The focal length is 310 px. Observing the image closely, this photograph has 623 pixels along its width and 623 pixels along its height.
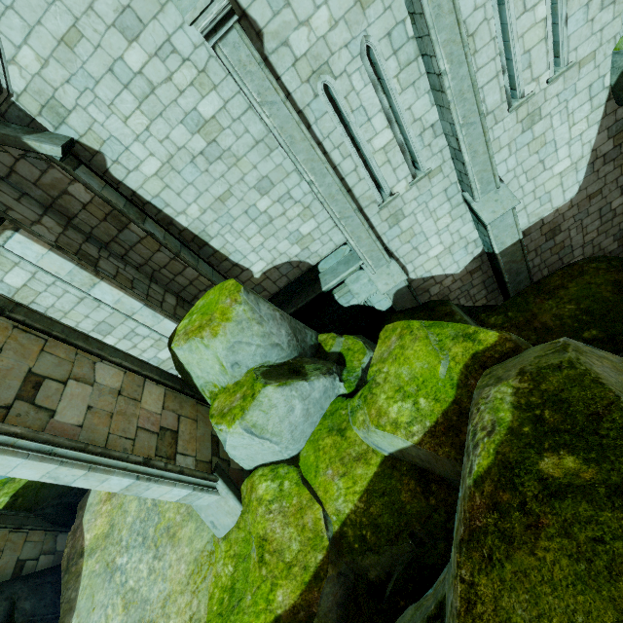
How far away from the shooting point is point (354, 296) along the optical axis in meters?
9.09

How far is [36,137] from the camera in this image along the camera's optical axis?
229 inches

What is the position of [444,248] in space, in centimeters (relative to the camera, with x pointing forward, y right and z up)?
(905, 386, 183)

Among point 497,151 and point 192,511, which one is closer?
point 192,511

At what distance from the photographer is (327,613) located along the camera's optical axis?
4422 mm

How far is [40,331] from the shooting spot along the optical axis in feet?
15.4

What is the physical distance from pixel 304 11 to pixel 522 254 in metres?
7.84

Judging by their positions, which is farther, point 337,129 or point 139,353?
point 139,353

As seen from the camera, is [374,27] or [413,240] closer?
[374,27]

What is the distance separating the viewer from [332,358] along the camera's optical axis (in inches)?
284

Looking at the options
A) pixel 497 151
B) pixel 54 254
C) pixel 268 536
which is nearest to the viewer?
pixel 268 536

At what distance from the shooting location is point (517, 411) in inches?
125

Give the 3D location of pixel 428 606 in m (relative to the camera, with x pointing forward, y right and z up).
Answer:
(3.23, 1.22, -3.06)

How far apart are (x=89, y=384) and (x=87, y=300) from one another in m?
3.25

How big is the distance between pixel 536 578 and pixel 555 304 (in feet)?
25.1

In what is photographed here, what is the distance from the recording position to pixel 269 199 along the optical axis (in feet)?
26.6

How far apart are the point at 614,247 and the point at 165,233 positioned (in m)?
13.7

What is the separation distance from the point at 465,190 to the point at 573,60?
3.11 m

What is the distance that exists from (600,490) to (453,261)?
308 inches

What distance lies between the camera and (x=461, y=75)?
5.87 metres

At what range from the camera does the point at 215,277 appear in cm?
877

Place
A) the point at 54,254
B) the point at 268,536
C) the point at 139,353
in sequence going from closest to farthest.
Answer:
the point at 268,536 → the point at 54,254 → the point at 139,353

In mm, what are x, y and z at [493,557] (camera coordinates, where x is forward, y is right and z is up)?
(2605, 1518, -2056)
